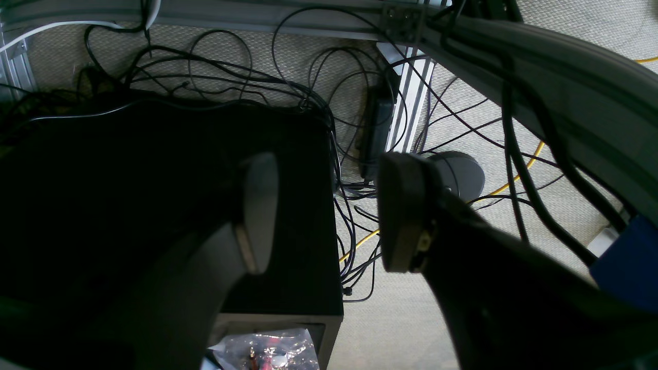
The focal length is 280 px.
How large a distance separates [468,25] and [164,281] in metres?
0.382

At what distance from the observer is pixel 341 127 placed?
2.219 feet

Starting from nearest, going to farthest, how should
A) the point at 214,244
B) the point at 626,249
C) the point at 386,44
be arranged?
the point at 214,244, the point at 626,249, the point at 386,44

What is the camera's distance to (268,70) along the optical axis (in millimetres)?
596

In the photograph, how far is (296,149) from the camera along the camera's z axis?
0.486 m

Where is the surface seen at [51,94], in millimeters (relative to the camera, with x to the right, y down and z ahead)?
(-616, -203, 596)

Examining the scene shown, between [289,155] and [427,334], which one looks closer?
[289,155]

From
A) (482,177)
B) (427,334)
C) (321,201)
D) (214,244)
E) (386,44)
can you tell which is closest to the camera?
(214,244)

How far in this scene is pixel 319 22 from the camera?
49.8 centimetres

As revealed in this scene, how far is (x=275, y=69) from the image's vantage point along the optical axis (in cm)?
59.4

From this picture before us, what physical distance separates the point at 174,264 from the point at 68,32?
2.471ft

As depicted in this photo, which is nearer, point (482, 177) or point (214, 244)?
point (214, 244)

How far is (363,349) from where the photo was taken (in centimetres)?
132.6

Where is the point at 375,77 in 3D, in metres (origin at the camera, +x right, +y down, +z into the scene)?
(0.088, -0.241, 0.607)

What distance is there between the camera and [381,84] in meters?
0.611

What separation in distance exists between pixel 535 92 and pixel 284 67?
50.0 centimetres

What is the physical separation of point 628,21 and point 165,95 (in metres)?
1.033

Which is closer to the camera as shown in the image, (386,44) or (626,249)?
(626,249)

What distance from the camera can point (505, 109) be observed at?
0.243 meters

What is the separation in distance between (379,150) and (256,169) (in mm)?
594

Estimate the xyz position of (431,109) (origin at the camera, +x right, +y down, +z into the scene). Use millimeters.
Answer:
(232, -189, 668)

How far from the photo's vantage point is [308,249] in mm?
313

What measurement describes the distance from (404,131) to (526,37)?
16.38 inches
